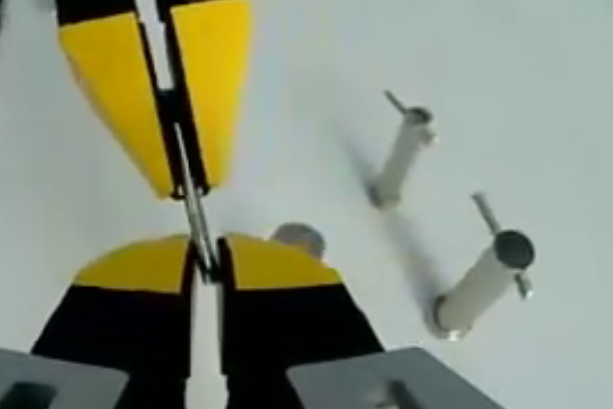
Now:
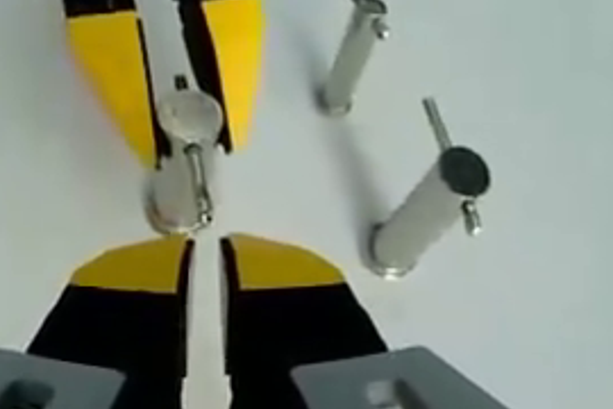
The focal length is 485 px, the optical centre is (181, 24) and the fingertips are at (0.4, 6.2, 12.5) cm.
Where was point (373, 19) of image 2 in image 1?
[421, 128]
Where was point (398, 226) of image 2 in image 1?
[457, 296]
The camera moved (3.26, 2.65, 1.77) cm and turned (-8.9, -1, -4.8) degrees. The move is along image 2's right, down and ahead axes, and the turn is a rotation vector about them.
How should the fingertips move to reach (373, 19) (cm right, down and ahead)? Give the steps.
In image 1: (421, 128)
Lens distortion: too large to triangulate
Depth ≈ 18.3 cm
Right of the camera ≈ 7.7 cm
Down from the camera ≈ -0.2 cm
From the fingertips = (right, down, depth) − fingertips = (7.7, -0.2, 18.3) − (0.4, 6.2, 12.5) = (7.3, -6.4, 5.8) cm
If I closed now, would that point be between the fingertips? no
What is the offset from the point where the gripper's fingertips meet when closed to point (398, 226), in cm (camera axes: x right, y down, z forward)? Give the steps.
In image 1: (457, 296)
Lens distortion: too large to triangulate
Depth ≈ 14.9 cm
Right of the camera ≈ 7.7 cm
Down from the camera ≈ 7.2 cm
From the fingertips = (right, down, depth) − fingertips = (7.7, 7.2, 14.9) − (0.4, 6.2, 12.5) = (7.3, 1.0, 2.4) cm
If I closed now, would that point be between the fingertips? no
